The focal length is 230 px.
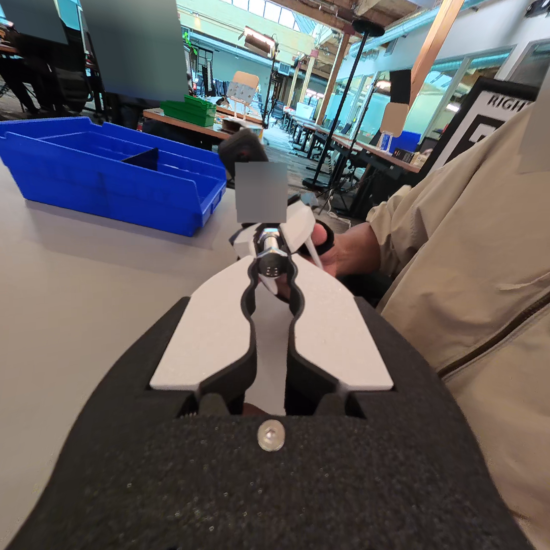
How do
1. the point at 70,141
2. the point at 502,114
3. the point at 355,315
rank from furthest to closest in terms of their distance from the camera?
the point at 502,114 > the point at 70,141 > the point at 355,315

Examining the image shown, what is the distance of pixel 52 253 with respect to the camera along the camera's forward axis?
0.965 feet

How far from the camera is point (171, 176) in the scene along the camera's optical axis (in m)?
0.33

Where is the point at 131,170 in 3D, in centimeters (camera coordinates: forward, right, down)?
(32.6, -20.3, -14.8)

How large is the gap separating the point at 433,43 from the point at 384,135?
6.490 feet

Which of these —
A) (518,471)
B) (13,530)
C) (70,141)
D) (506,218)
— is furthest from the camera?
(70,141)

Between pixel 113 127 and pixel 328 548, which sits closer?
pixel 328 548

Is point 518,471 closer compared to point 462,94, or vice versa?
point 518,471

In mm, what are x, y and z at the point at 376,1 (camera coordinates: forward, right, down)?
(4235, 1869, -5019)

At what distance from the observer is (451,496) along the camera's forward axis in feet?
0.14

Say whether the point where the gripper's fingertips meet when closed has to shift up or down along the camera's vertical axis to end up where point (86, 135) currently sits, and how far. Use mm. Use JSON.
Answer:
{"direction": "up", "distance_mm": 272}

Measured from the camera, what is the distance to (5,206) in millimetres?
343

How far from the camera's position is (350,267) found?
0.41 metres

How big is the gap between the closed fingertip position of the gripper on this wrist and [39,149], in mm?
394

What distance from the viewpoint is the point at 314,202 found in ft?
0.73

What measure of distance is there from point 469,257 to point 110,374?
0.34m

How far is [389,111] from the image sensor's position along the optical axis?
2.07m

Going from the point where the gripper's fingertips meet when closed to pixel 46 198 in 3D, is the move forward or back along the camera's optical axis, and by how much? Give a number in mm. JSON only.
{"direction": "forward", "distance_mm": 222}

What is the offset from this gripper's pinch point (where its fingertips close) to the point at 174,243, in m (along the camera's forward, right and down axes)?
(0.234, -0.164, -0.042)

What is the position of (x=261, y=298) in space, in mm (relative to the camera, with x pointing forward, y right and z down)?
(327, -20, 34)

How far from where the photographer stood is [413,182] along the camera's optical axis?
1.85 metres

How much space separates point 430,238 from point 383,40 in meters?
7.07

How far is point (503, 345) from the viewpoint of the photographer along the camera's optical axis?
0.22 meters

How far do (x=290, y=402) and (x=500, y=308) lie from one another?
229 millimetres

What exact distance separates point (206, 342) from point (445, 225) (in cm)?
34.6

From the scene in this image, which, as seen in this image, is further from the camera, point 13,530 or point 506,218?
point 506,218

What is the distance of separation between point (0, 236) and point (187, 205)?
0.23 m
